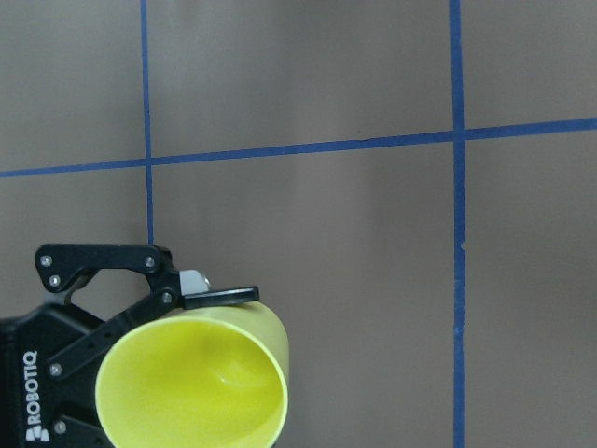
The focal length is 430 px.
Between point [252, 245] and point [567, 72], the one closer to the camera is point [567, 72].
Point [225, 273] lies at roughly 53.3 centimetres from the camera.
Looking through the camera, point [504, 181] is about 38.8 centimetres away.
